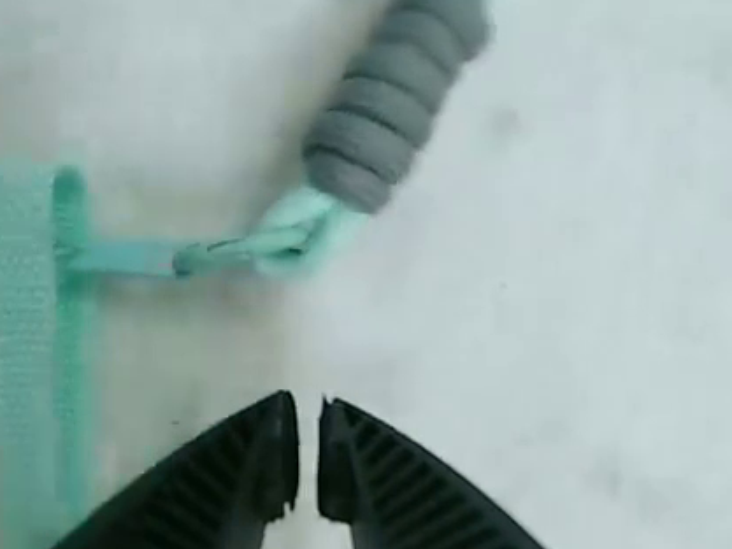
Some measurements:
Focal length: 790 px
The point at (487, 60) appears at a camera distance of 6.2 inches.
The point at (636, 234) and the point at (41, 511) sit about 5.0 inches from each other.
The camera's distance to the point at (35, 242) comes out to 5.7 inches.
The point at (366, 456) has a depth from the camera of 4.7 inches.
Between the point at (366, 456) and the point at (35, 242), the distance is 2.9 inches.
